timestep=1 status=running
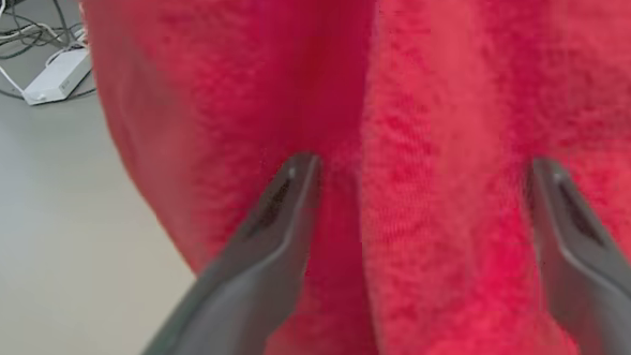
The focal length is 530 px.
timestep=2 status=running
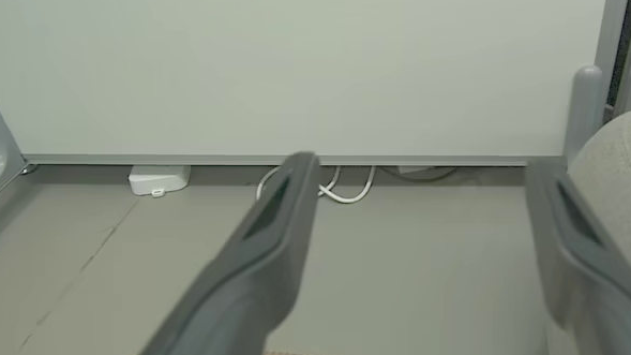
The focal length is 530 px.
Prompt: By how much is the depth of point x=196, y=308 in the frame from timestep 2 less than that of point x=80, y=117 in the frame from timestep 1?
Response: 112.3cm

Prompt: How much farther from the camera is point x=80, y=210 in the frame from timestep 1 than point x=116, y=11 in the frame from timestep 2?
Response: 17.2cm

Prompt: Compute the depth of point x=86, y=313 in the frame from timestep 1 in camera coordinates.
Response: 79.4cm

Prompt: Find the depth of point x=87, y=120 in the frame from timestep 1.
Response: 118.8cm

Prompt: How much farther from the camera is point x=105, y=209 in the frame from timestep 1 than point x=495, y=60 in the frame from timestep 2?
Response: 23.5cm

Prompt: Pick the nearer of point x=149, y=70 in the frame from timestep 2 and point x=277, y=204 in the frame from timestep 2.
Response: point x=277, y=204 in the frame from timestep 2

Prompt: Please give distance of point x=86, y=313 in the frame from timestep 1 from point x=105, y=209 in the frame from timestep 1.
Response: 21.0cm

